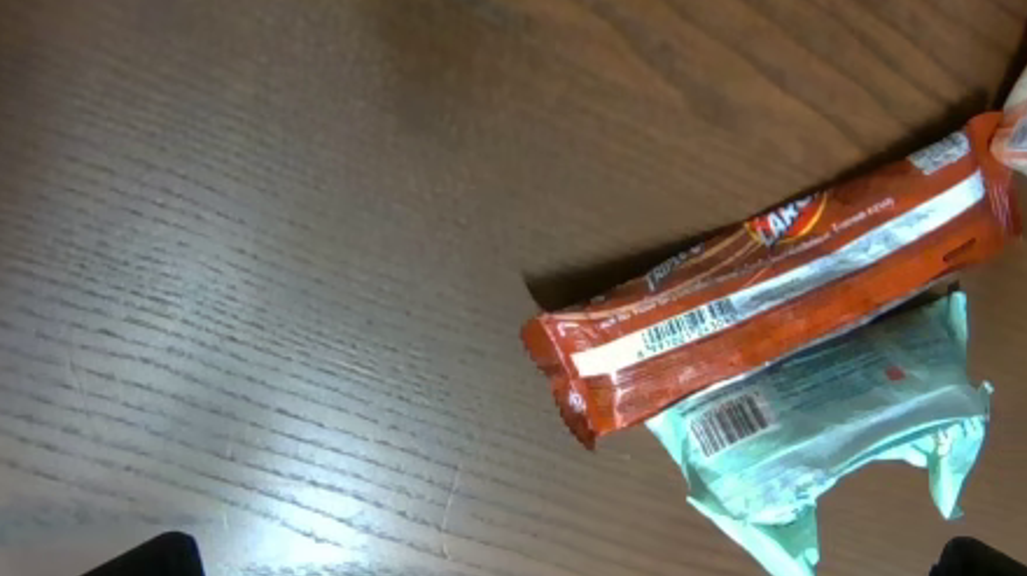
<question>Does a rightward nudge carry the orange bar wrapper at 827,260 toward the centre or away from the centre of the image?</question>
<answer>away from the centre</answer>
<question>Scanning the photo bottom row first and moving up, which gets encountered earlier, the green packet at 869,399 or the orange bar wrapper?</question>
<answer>the green packet</answer>
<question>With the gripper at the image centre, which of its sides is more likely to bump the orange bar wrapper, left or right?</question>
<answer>right</answer>
